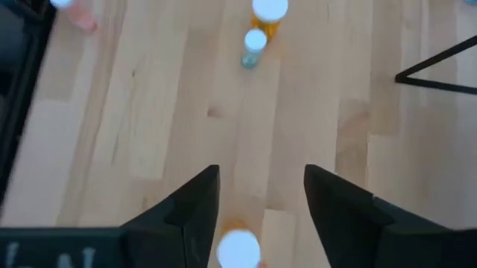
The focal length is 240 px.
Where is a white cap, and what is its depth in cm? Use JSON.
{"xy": [239, 246], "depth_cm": 25.1}
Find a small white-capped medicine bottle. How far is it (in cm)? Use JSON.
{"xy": [256, 36], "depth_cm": 29.4}
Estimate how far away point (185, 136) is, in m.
0.331
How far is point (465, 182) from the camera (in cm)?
35.0
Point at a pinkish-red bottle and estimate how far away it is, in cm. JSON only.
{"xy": [80, 16], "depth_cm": 31.1}
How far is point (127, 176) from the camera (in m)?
0.317
